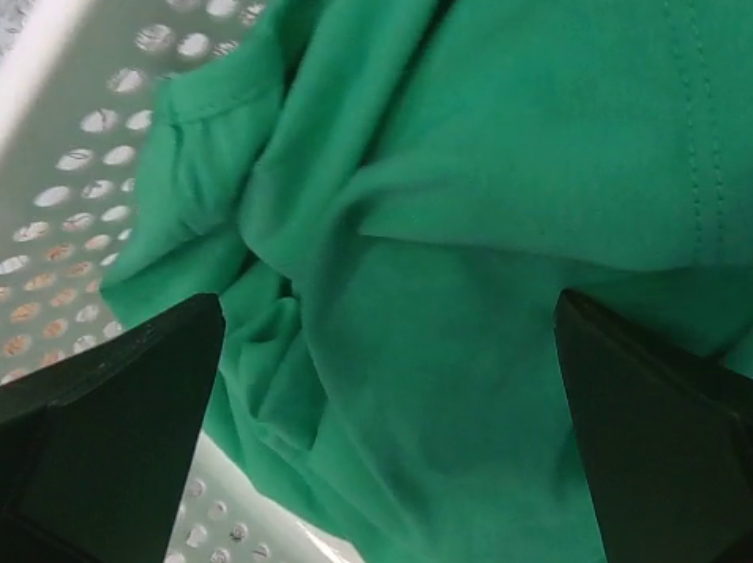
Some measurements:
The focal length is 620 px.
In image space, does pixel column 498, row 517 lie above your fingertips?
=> no
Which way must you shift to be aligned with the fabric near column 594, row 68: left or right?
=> right
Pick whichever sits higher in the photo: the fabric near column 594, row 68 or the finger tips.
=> the fabric near column 594, row 68
